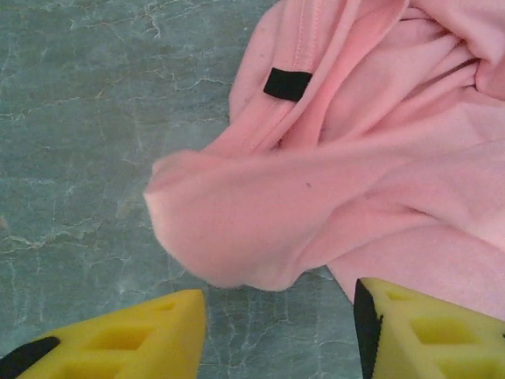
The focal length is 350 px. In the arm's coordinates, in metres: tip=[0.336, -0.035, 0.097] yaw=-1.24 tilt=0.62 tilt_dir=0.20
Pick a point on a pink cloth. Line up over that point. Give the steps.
Pink cloth: at (410, 171)
Where the gripper would land: (267, 268)
Gap right in the image ~ 0.072 m
Gap up in the image ~ 0.045 m
Image right, in the arm's axes = (cos(yaw), sin(yaw)) = (cos(-1.24), sin(-1.24)) = (0.325, -0.946)
Image up, in the arm's axes = (-sin(yaw), cos(yaw)) = (0.946, 0.325)
Move = gap right * image right + gap up * image up = 0.072 * (0.325, -0.946) + 0.045 * (0.946, 0.325) = (0.066, -0.053) m
New position = tip + move = (0.336, -0.035) + (0.066, -0.053) = (0.402, -0.088) m
Length of the move = sqrt(0.066**2 + (-0.053)**2) = 0.085 m
Lined up to begin with (within 0.02 m)? 0.085 >= 0.02, so no
